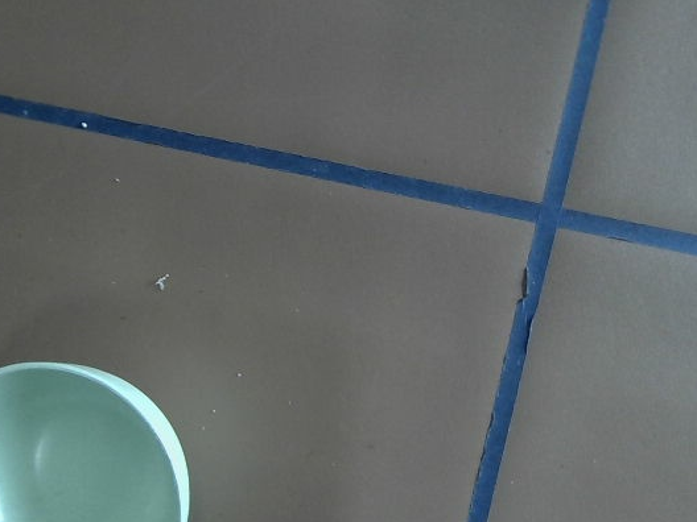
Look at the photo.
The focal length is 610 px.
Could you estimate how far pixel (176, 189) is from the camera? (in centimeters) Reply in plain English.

Somewhere near 32.9 cm.

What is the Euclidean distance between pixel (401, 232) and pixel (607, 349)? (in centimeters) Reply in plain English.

Estimated: 12.1 cm.

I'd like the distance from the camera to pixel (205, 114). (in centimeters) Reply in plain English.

About 32.7 cm from the camera.

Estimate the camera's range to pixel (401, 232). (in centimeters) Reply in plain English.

Close to 32.2 cm.

